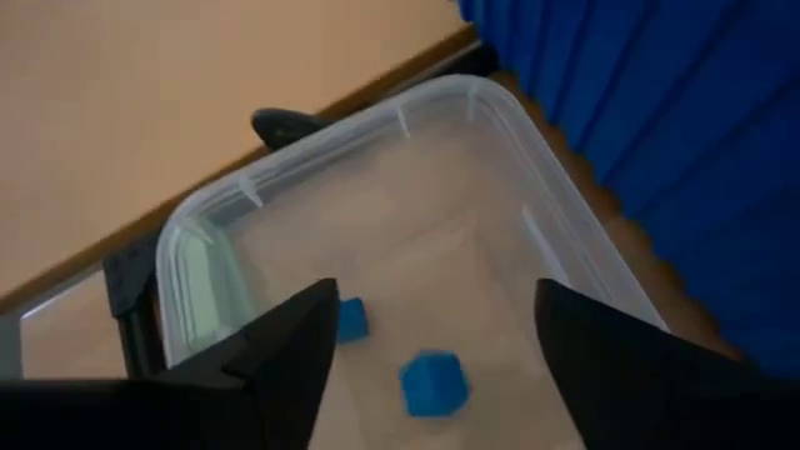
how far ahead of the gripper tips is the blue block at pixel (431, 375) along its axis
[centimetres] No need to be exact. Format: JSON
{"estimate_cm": 12}
